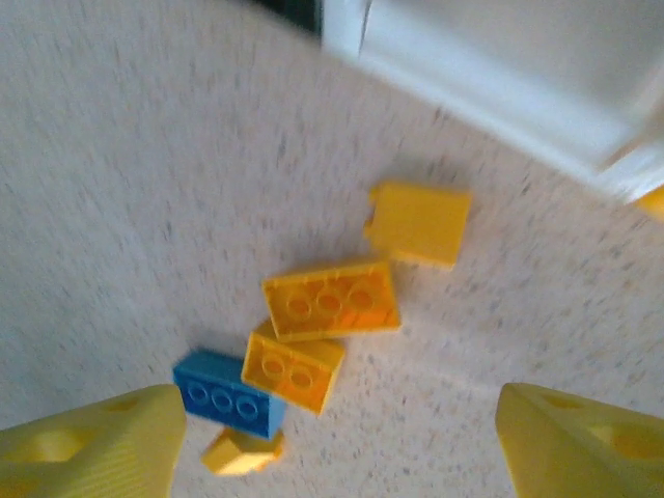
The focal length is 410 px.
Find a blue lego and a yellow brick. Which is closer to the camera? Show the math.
Blue lego: pixel (215, 394), depth ~ 23.2 cm
Yellow brick: pixel (344, 298), depth ~ 18.8 cm
Comparison: 18.8 < 23.2
Answer: yellow brick
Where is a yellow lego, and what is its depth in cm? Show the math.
Position in the image: (298, 372)
Edge pixels: (247, 351), (334, 380)
Size in pixels = sqrt((334 - 247)**2 + (380 - 351)**2) = 92 px
Actual size ~ 4.8 cm
Depth = focal length * actual size / size in pixels = 410 * 4.8 / 92 = 21.4 cm
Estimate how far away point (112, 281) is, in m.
0.260
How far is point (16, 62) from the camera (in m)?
0.232
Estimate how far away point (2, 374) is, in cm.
33.1
